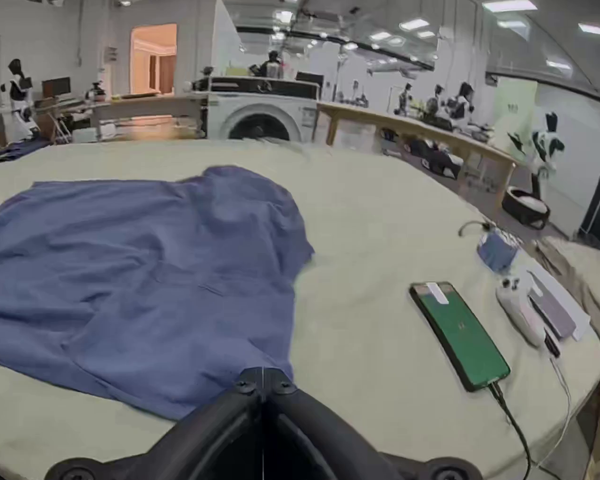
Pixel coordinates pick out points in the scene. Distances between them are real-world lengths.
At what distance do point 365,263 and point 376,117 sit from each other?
128.6 cm

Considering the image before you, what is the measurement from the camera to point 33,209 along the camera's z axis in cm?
33.4

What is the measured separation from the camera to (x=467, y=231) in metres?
0.571

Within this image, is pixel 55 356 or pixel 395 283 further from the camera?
pixel 395 283

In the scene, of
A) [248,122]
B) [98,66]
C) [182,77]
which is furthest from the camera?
[182,77]

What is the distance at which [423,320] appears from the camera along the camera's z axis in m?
0.298

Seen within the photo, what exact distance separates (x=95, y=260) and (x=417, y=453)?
1.313 ft

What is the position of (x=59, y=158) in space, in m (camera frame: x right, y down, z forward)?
(-0.834, -0.309, 0.658)

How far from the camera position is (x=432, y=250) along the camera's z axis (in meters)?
0.455

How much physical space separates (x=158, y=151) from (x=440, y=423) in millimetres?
950

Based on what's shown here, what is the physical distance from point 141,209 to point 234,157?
16.52 inches

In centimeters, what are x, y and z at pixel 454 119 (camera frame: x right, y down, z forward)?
(243.1, -185.0, 347.6)

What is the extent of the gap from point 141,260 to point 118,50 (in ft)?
22.819

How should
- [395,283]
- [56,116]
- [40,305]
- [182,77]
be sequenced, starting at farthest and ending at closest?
[182,77] > [56,116] > [395,283] > [40,305]

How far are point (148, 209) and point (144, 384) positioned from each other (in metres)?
0.308

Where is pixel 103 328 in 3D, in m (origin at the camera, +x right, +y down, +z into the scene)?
(-0.182, 0.083, 0.195)

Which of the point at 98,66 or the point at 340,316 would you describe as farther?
the point at 98,66

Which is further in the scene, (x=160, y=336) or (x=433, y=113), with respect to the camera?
(x=433, y=113)

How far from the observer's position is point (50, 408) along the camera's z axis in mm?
120

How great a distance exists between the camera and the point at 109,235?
31.2cm

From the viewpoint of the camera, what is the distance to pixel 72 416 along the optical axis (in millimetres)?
124

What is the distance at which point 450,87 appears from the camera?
16.327 feet

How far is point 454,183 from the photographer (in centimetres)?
357.9
